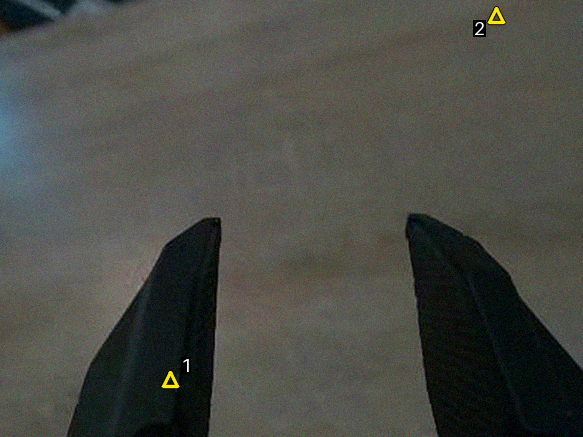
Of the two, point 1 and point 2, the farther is point 2.
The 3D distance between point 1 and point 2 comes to 392 mm.
